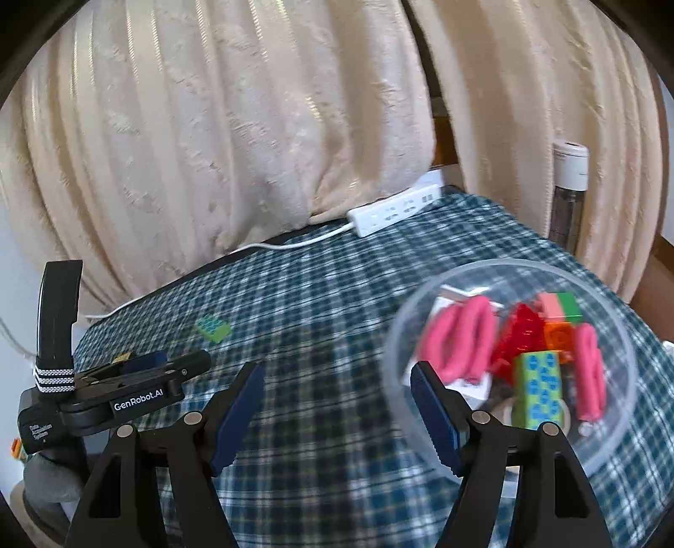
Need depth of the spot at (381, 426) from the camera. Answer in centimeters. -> 16.7
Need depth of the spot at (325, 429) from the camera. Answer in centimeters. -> 17.7
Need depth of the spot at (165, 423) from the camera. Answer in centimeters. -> 20.8
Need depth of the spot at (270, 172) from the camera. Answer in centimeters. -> 35.5
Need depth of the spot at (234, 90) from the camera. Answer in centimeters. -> 25.8
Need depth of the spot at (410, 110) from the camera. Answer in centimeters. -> 28.9
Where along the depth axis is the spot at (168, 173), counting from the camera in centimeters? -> 36.1
